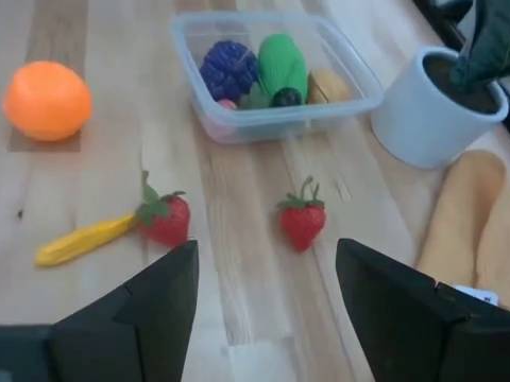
- If only the yellow pepper seen at 94,235 can be moved, which way, right or left, should it go in the camera image to line up with the gripper?
= right
- If the strawberry seen at 163,213 is the target, is a leftward correction in the camera view the wrong move?
= no
- Do you agree or disagree: the gripper isn't to the right of the strawberry seen at 163,213 in the wrist camera image.
= disagree
- With the camera's leftward direction counted as positive, is the sideways correction the gripper needs to line up with the yellow pepper seen at 94,235 negative or positive?
= positive
